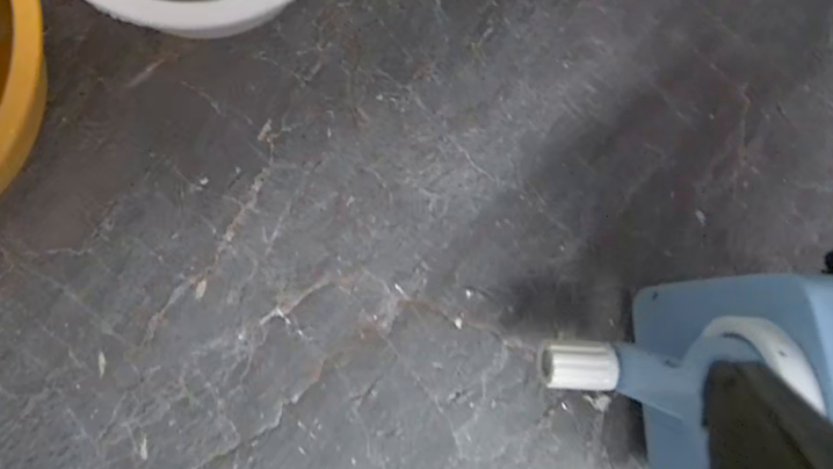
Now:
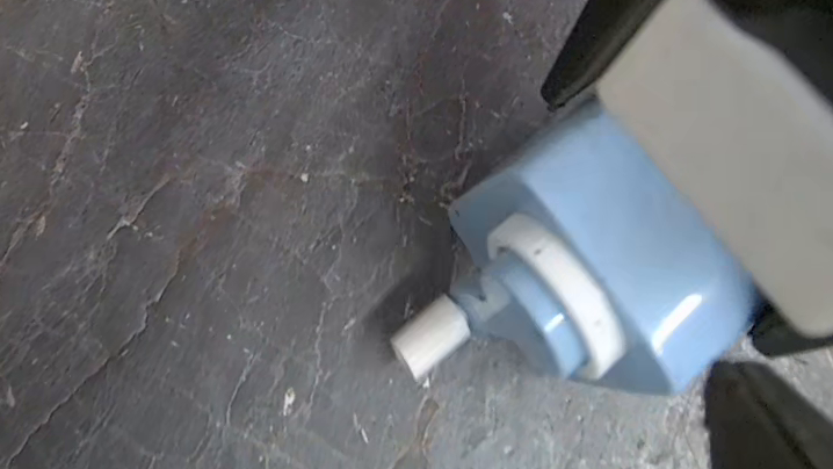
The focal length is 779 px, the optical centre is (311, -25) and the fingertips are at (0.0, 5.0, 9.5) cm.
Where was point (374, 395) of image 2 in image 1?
out of view
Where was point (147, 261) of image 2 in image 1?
[292, 359]
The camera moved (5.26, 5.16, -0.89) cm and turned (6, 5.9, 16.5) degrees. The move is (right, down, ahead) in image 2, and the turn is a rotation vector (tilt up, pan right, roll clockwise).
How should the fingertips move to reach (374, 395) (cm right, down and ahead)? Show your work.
In image 1: out of view, so can't triangulate
Depth ~ 21.6 cm
Right of the camera ~ 1.7 cm
Down from the camera ~ 10.9 cm
From the fingertips = (right, down, depth) - fingertips = (1.7, 10.9, 21.6) - (0.0, 5.0, 9.5) = (1.7, 5.9, 12.1) cm
Between the fingers? no
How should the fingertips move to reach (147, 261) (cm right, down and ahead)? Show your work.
In image 1: (292, 359)
Lens distortion: small
Corrected for the turn = (292, 359) rotated by (-6, -5.9, -16.5) degrees = (338, 466)
Disparity in y = 466 - 261 = 205 px
Pixels from centre = 466 - (-25) = 491 px
Depth = (focal length * move down - pixels from centre * move ahead) / disparity = (779 * 5.16 - 491 * (-0.89)) / 205 = (4019.64 - (-436.99)) / 205 = 4456.63 / 205 = 21.7 cm
Right of the camera ~ -4.6 cm
Down from the camera ~ 7.5 cm
From the fingertips = (right, down, depth) - fingertips = (-4.6, 7.5, 21.7) - (0.0, 5.0, 9.5) = (-4.6, 2.5, 12.2) cm
Between the fingers? no
